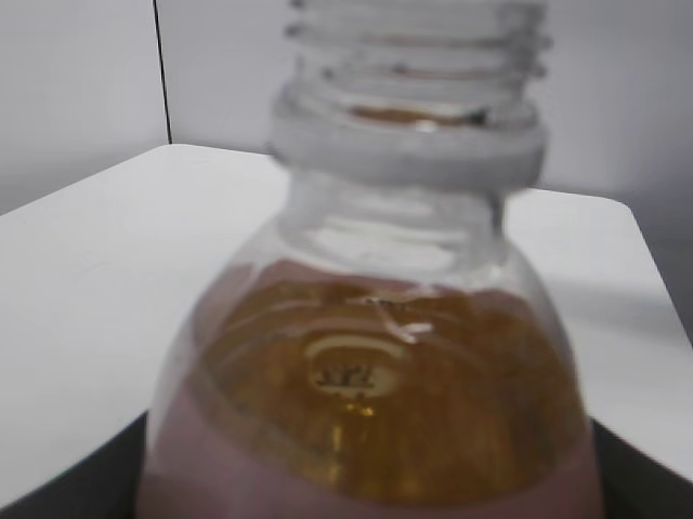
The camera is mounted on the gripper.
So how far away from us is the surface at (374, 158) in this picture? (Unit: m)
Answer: About 0.542 metres.
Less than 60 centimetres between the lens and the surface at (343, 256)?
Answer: Yes.
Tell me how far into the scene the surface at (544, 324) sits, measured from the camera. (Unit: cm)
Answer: Approximately 37.0 centimetres.
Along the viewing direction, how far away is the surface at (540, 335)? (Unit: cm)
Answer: Depth: 35.7 centimetres.
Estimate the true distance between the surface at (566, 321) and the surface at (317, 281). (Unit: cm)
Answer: I'd say 17.9 centimetres.
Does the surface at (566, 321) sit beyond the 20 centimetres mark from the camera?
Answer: Yes.
